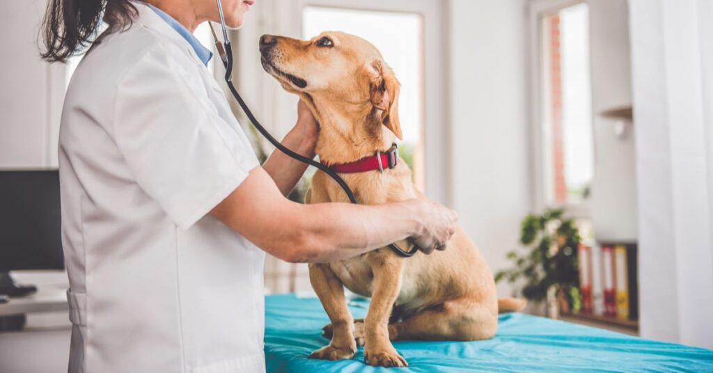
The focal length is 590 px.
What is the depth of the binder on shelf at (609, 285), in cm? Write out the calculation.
Endpoints: (608, 246), (608, 316)
Real span ≈ 31.5 cm
Apparent span = 316 - 246 = 70 px
Distance from the camera = focal length * real span / apparent span = 590 * 31.5 / 70 = 265.5 cm
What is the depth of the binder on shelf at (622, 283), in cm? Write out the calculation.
Endpoints: (620, 246), (622, 320)
Real span ≈ 32.5 cm
Apparent span = sqrt((622 - 620)^2 + (320 - 246)^2) = 74 px
Distance from the camera = focal length * real span / apparent span = 590 * 32.5 / 74 = 259.1 cm
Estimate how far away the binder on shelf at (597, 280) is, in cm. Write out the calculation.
Endpoints: (595, 245), (598, 314)
Real span ≈ 31.7 cm
Apparent span = sqrt((598 - 595)^2 + (314 - 245)^2) = 69 px
Distance from the camera = focal length * real span / apparent span = 590 * 31.7 / 69 = 271.1 cm
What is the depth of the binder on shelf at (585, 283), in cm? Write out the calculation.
Endpoints: (584, 244), (586, 313)
Real span ≈ 32.8 cm
Apparent span = sqrt((586 - 584)^2 + (313 - 244)^2) = 69 px
Distance from the camera = focal length * real span / apparent span = 590 * 32.8 / 69 = 280.5 cm
